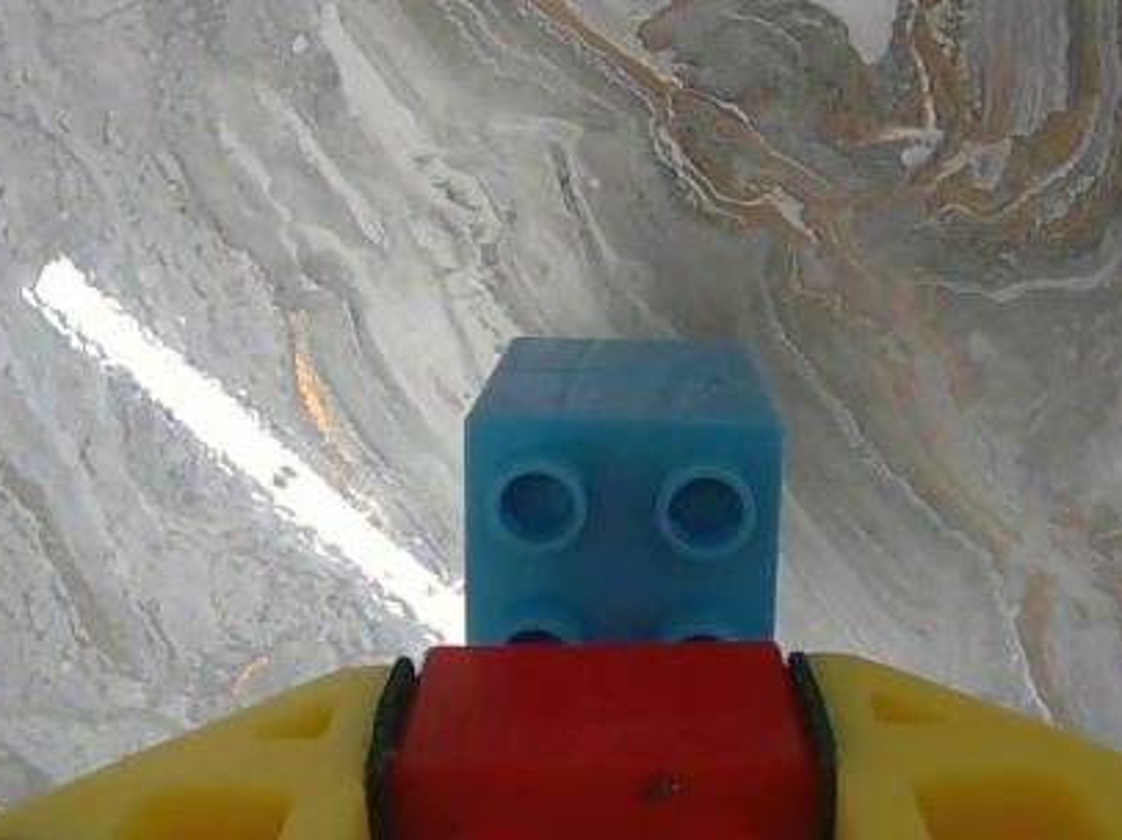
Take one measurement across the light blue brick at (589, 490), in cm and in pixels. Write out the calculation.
Physical span ≈ 3.1 cm
Opposite edges: (465, 490), (780, 490)
Apparent span = 780 − 465 = 315 px
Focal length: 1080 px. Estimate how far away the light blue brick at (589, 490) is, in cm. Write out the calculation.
Distance = focal length × physical span ÷ apparent span = 1080 × 3.1 ÷ 315 = 10.6 cm
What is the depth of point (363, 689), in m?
0.085
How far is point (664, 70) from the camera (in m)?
0.174
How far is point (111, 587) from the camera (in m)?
0.195
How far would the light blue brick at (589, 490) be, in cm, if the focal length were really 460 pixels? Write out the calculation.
Distance = focal length × physical span ÷ apparent span = 460 × 3.1 ÷ 315 = 4.5 cm
